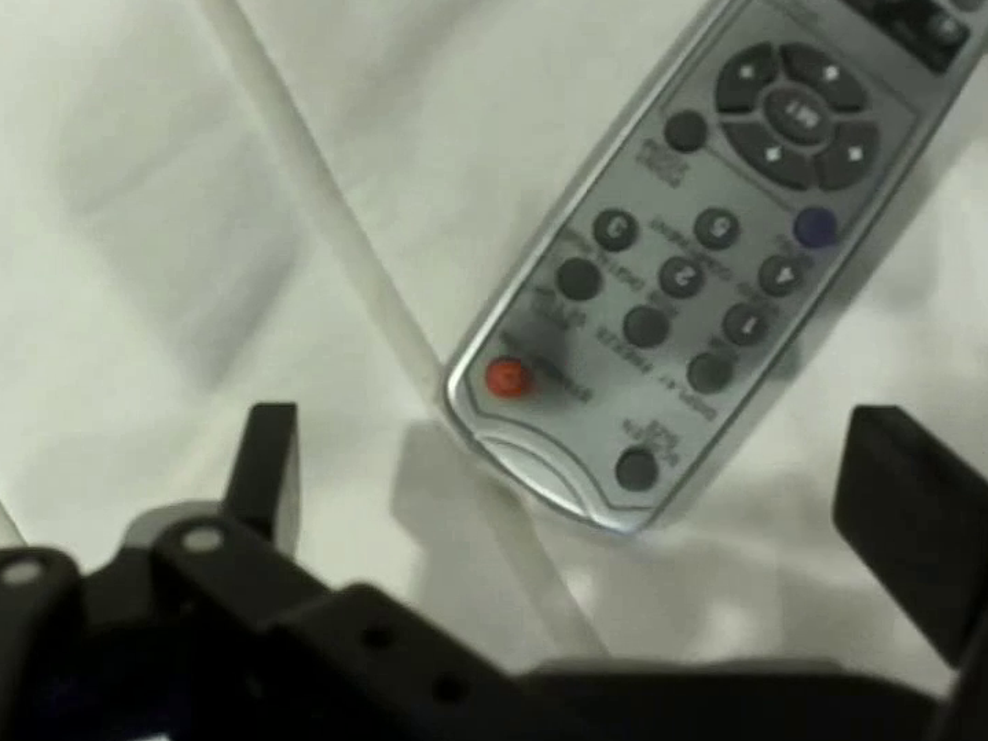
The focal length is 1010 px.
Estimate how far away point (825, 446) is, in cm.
19.4
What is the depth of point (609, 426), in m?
0.182
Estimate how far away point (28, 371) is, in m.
0.220
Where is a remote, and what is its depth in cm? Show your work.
Pixel: (614, 378)
Edges: (664, 60), (881, 213)
Size in pixels = sqrt((881 - 664)^2 + (213 - 60)^2) = 266 px
True size: about 4.6 cm
Distance from the camera = focal length * true size / size in pixels = 1010 * 4.6 / 266 = 17.5 cm
